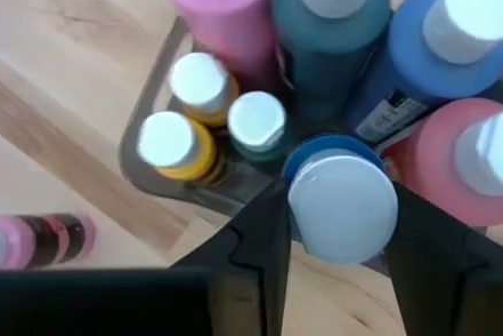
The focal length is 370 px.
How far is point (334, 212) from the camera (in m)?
0.091
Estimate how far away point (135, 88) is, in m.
0.286
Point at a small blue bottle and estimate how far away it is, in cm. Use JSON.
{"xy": [443, 60], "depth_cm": 14.4}
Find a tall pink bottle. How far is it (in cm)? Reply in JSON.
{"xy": [480, 158], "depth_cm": 11.9}
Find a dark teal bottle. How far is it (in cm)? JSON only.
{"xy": [331, 8], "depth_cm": 13.9}
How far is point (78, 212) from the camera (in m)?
0.267
